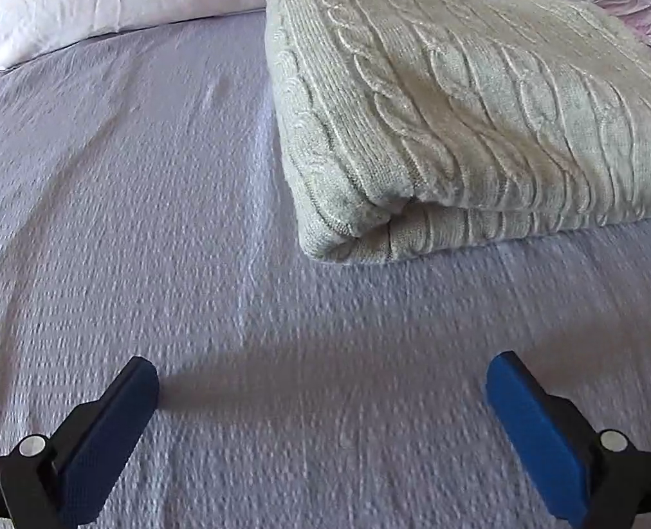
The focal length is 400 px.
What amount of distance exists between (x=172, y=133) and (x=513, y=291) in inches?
6.87

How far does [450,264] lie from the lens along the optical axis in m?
0.156

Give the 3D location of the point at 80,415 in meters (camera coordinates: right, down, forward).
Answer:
(-0.061, 0.038, 0.080)

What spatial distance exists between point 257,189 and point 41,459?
0.434 feet

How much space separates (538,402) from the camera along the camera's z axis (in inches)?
3.40

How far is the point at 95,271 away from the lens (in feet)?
0.458

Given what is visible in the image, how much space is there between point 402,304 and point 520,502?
85 millimetres

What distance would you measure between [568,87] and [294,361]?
0.156 m

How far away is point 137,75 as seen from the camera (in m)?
0.209

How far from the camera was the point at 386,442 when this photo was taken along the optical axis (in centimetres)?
11.8

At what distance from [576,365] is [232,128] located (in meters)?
0.189

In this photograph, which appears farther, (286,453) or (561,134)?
(561,134)

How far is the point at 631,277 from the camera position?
0.154 m

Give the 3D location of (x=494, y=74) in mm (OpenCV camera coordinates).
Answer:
(68, -76, 135)

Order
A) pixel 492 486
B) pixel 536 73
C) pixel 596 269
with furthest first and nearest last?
1. pixel 596 269
2. pixel 536 73
3. pixel 492 486

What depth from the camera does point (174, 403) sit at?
0.395 ft

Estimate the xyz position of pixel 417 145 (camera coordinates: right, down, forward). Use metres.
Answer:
(0.029, -0.038, 0.121)

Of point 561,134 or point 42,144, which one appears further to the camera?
point 42,144

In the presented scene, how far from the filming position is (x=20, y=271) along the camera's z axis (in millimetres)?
132

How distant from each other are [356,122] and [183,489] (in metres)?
0.133

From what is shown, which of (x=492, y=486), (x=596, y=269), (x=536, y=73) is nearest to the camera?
(x=492, y=486)

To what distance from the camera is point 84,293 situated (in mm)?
134

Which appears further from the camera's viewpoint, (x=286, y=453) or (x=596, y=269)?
(x=596, y=269)
